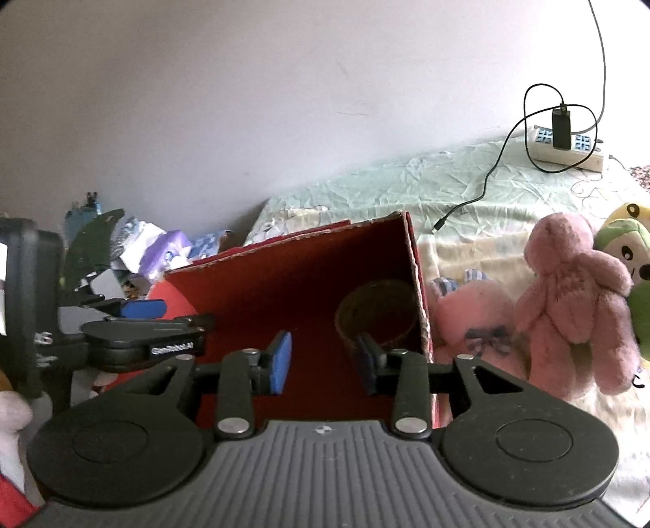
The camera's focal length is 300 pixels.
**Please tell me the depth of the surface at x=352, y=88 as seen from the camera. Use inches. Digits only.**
21.3

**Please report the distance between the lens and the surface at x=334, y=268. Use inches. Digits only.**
12.0

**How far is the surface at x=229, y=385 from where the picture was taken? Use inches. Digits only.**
2.9

